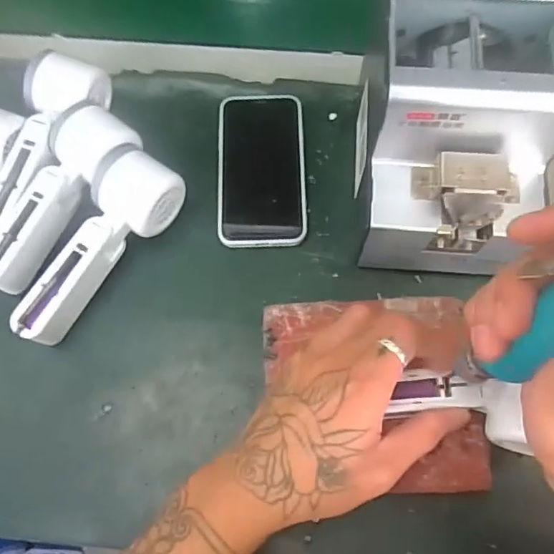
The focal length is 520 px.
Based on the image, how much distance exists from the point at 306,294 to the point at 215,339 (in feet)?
0.27

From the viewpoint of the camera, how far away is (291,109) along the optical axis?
471 millimetres

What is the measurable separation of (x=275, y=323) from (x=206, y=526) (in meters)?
0.14

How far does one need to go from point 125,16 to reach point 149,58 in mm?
251

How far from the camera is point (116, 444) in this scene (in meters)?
0.38

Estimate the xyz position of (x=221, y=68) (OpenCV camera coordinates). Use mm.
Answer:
(-53, -198, 493)

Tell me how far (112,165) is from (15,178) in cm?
8.5

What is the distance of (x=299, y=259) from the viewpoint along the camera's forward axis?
0.43m

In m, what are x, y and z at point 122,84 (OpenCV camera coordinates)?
(-0.143, -0.178, 0.480)

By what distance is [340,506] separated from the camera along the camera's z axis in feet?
0.93

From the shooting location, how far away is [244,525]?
0.918 feet

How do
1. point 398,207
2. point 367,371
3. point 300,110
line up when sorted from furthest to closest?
1. point 300,110
2. point 398,207
3. point 367,371

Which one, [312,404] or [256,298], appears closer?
[312,404]

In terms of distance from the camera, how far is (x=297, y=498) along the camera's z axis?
281 millimetres

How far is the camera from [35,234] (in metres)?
0.40

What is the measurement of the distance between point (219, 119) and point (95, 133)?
0.11 m

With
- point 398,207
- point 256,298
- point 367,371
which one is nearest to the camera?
point 367,371

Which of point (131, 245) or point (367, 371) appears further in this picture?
point (131, 245)

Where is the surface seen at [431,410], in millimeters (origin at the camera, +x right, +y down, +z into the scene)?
(93, 80, 312)

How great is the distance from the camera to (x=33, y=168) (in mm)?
419

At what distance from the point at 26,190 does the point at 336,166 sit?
0.852 feet

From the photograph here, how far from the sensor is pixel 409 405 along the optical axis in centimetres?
31.1

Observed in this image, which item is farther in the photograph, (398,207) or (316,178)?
(316,178)
